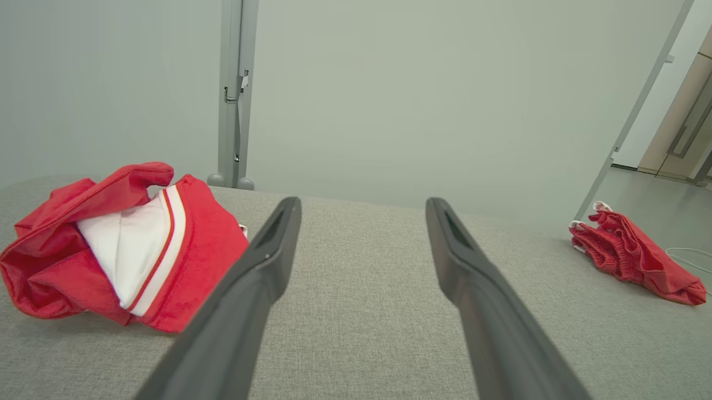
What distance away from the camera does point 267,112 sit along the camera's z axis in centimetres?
67.7

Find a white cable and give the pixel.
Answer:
(708, 260)

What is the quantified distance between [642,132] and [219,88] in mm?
3560

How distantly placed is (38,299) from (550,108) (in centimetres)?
89.4

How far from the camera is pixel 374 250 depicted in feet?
1.184

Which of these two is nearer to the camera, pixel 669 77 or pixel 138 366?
pixel 138 366

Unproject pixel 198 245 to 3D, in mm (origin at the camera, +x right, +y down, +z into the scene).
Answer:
(-132, 38, 261)

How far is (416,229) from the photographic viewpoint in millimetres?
437

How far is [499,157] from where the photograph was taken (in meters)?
0.775

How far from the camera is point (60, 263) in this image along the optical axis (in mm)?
200

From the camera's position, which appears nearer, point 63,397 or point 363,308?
point 63,397

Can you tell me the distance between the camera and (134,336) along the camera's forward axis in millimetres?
216

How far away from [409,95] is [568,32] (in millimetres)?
362

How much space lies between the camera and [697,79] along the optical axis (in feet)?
8.307

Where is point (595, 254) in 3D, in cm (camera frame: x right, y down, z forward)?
(34.5, 7.9, 45.4)

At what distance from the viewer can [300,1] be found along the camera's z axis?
1.922 ft

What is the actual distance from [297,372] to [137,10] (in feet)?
2.229
